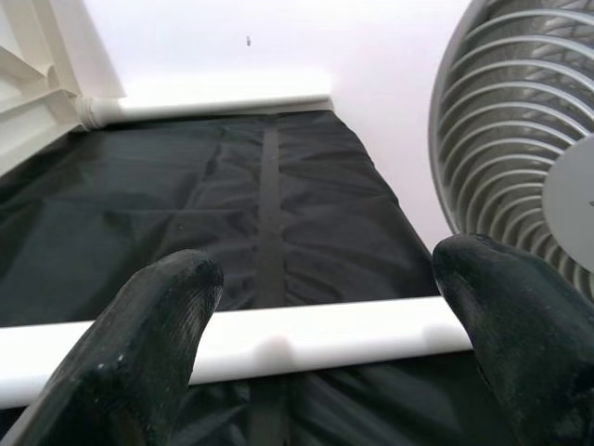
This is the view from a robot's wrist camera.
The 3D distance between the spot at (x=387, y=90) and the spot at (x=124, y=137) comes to 36.7 cm.
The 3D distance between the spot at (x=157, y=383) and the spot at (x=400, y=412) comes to 12.9 cm.
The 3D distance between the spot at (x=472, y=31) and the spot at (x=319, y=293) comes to 16.1 cm.
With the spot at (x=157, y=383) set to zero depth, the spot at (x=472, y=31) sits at 11.3 cm.
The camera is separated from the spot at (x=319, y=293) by 23.1 cm.
